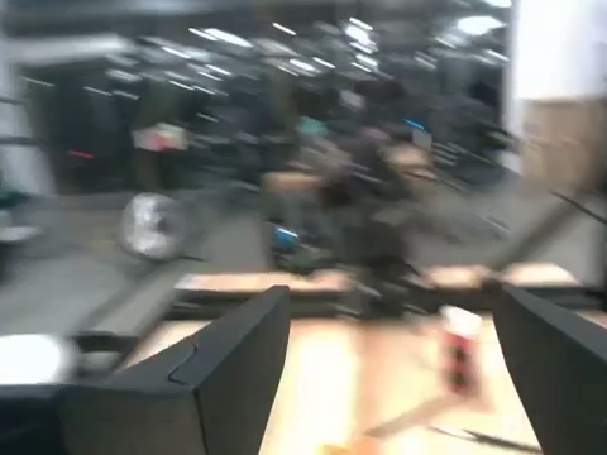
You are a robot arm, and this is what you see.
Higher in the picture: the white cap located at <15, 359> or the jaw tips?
the jaw tips

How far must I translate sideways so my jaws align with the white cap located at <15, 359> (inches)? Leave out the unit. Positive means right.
-10.7

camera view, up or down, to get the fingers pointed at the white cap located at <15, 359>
down

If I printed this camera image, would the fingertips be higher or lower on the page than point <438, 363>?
higher

